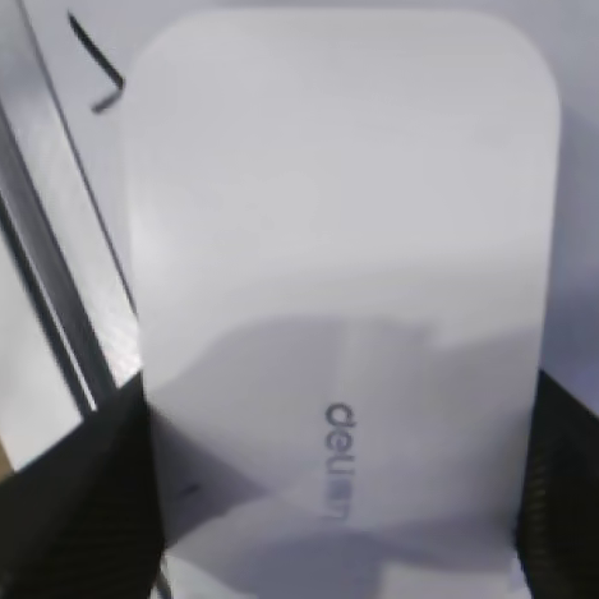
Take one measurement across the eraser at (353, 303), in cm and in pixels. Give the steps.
Real size ~ 6.0 cm
Opposite edges: (138, 303), (544, 303)
Size in the image = 544 - 138 = 406 px
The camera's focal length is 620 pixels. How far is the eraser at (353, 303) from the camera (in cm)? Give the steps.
Distance = focal length * real size / size in the image = 620 * 6.0 / 406 = 9.2 cm
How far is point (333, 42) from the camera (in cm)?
8.2
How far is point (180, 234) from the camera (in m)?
0.089
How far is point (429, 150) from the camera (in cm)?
8.6
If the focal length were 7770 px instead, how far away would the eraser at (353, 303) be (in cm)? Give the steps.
Distance = focal length * real size / size in the image = 7770 * 6.0 / 406 = 114.8 cm
